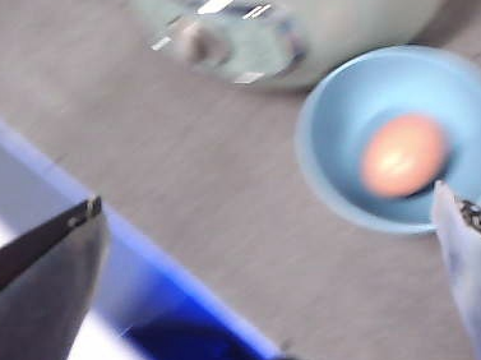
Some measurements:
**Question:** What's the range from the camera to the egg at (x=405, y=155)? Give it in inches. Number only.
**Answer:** 13.8

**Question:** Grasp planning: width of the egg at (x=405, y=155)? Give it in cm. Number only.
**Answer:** 6.0

